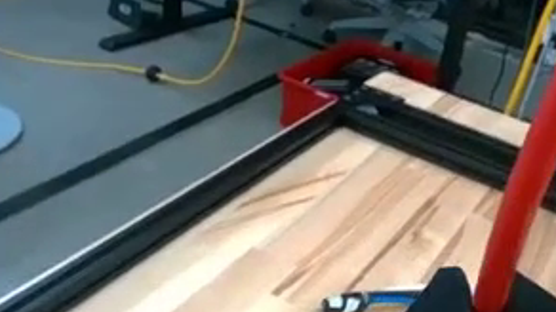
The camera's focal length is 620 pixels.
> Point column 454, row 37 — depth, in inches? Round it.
Roughly 93 in from the viewpoint.
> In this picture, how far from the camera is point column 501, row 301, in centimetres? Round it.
8 cm or so.
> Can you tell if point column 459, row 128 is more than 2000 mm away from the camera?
No.
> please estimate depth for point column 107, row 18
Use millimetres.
Point column 107, row 18 sits about 3359 mm away.
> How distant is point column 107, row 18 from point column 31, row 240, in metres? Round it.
About 1.78 m.
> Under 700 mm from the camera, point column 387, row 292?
Yes.
